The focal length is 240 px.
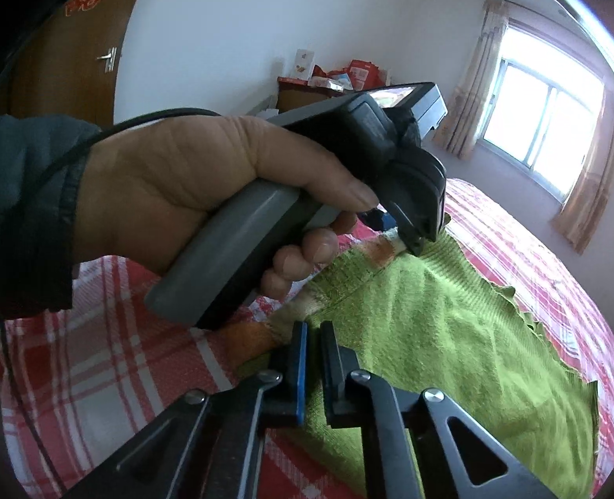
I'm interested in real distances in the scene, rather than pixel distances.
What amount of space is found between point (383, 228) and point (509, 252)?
1.443ft

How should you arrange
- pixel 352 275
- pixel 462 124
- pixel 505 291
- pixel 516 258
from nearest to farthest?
pixel 352 275 → pixel 505 291 → pixel 516 258 → pixel 462 124

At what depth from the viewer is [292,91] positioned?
4.755ft

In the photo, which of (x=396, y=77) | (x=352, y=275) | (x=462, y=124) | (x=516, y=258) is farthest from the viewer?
(x=396, y=77)

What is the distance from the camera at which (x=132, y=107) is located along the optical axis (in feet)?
3.319

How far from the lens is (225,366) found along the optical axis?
115 millimetres

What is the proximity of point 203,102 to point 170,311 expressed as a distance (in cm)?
171.7

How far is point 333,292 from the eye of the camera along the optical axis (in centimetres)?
15.1

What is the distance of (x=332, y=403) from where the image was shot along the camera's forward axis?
69 millimetres

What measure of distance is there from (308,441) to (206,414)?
5.6 cm

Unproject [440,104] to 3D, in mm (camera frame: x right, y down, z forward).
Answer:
(98, -110, 135)

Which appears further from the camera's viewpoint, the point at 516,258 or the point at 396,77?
the point at 396,77

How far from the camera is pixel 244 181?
0.100 m

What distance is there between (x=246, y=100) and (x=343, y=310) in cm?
181.1

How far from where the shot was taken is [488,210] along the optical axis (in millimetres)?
683

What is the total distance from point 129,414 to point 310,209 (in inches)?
5.84

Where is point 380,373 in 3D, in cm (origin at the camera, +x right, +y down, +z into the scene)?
(4.2, 6.9, 11.8)

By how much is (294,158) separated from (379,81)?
2279 millimetres

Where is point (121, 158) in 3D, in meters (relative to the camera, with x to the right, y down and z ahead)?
(-0.084, -0.043, 0.080)

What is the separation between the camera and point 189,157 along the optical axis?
8.4 centimetres

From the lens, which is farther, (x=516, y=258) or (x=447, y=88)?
(x=447, y=88)

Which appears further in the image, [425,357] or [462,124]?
[462,124]

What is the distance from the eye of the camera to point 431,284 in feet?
0.612
